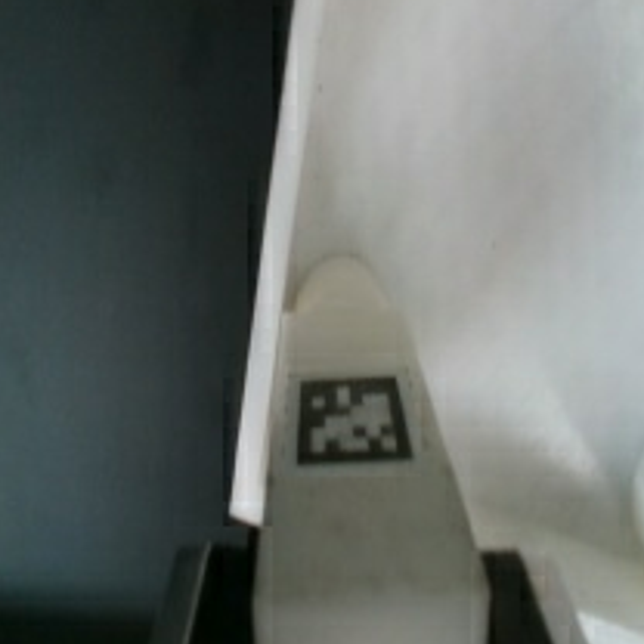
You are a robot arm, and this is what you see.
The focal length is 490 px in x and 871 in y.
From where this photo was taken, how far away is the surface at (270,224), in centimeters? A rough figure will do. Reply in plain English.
The estimated depth of the surface at (270,224) from the camera is 12cm.
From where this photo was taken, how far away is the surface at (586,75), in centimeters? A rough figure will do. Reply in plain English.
The estimated depth of the surface at (586,75) from the camera is 14cm.
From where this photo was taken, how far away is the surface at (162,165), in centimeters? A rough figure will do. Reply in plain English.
The estimated depth of the surface at (162,165) from the camera is 15cm.
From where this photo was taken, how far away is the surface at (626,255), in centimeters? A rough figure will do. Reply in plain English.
The estimated depth of the surface at (626,255) from the camera is 15cm.
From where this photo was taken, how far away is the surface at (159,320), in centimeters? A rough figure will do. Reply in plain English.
The estimated depth of the surface at (159,320) from the camera is 16cm.
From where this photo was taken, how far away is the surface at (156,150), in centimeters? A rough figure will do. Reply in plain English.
The estimated depth of the surface at (156,150) from the camera is 15cm.
